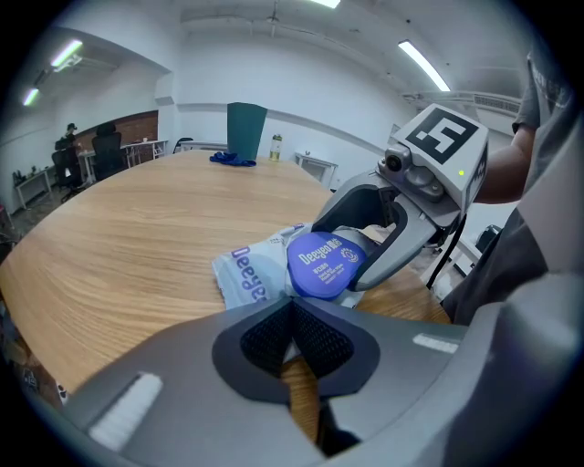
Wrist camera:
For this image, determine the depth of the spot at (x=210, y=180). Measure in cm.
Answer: 32
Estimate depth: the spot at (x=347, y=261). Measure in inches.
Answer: 6
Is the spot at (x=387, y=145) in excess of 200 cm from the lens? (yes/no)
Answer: yes
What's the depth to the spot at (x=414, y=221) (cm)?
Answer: 9
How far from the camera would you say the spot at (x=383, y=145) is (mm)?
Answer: 2722
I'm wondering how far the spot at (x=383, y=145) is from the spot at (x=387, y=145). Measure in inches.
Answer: 5
